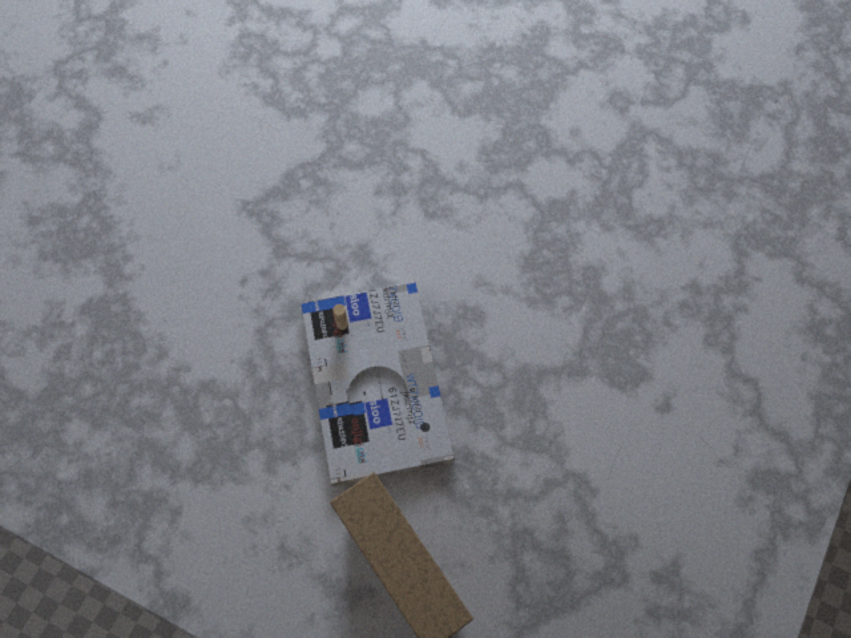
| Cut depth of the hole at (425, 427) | 0.6 centimetres |
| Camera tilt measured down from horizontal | 70° |
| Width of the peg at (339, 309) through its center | 0.8 centimetres |
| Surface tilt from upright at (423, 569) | 90° |
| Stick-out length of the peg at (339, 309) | 2.9 centimetres |
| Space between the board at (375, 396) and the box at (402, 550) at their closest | 1.7 centimetres |
